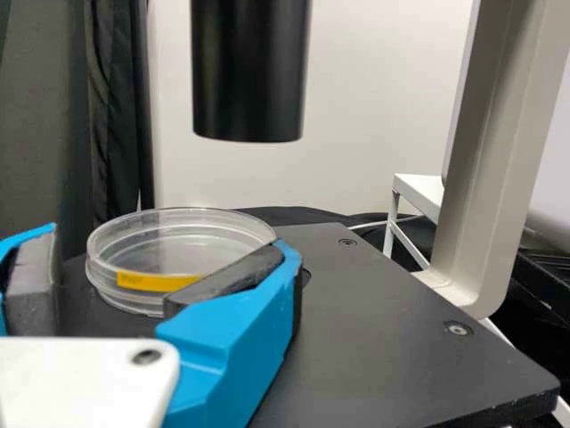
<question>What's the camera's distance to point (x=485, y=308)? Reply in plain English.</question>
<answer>Its depth is about 218 mm.</answer>
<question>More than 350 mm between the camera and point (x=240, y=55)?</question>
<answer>nope</answer>
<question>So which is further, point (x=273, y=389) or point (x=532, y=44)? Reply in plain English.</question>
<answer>Probably point (x=532, y=44).</answer>
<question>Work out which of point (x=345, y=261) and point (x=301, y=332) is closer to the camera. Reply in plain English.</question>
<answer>Point (x=301, y=332) is the nearer one.</answer>
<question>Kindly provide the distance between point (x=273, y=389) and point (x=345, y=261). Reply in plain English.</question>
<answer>Best guess: 104 mm.</answer>
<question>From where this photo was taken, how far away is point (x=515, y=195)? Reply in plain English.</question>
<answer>Point (x=515, y=195) sits about 201 mm away.</answer>
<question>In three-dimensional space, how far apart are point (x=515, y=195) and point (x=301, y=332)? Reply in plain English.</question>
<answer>approx 127 mm</answer>
